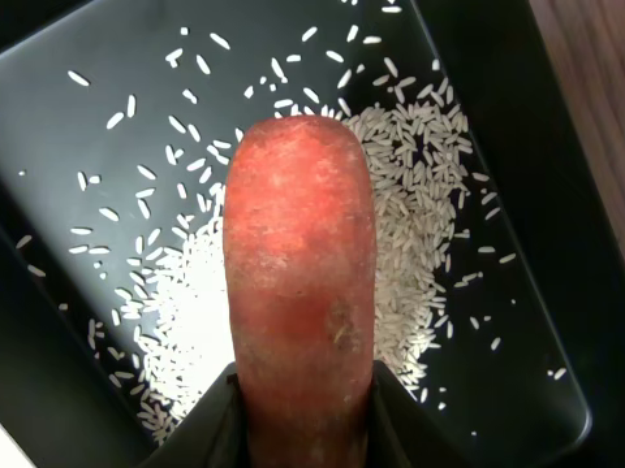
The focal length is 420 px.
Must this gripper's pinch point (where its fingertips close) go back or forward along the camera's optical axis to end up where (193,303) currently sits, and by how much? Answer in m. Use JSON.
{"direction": "forward", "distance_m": 0.063}

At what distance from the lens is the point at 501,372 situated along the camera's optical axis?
0.178 meters

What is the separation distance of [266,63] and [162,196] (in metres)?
0.059

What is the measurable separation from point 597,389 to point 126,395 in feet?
0.621

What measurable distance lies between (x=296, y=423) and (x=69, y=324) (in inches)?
4.80

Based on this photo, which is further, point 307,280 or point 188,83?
point 188,83

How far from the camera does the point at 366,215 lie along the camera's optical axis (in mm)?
75

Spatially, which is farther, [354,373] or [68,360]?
[68,360]

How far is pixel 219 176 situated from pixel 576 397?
17.7 cm

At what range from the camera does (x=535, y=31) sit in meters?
0.112

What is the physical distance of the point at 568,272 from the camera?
0.151 m

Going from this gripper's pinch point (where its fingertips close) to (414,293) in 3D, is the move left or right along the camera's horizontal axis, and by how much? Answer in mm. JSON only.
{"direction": "right", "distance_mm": 44}

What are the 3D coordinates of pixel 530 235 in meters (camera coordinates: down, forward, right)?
(0.001, 0.159, 0.081)

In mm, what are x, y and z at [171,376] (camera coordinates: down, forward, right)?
(56, 164, -56)

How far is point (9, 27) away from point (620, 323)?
0.721 feet

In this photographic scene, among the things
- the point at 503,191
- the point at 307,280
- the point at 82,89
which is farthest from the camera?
the point at 503,191

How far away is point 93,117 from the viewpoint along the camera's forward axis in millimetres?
141

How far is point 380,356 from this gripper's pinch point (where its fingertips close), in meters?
0.083

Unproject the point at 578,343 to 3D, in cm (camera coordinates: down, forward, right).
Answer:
(4.3, 16.7, 10.4)

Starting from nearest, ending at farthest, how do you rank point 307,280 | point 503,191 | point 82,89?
1. point 307,280
2. point 82,89
3. point 503,191

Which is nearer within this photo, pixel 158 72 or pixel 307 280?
pixel 307 280

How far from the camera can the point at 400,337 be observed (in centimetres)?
17.0

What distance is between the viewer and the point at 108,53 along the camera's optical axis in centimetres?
13.8

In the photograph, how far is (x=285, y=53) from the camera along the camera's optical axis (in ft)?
0.470

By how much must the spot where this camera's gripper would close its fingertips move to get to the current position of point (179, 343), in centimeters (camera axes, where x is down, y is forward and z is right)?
(0.9, 6.7, -4.8)

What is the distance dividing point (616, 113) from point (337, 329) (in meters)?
0.155

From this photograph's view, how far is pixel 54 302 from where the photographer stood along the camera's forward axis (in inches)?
6.03
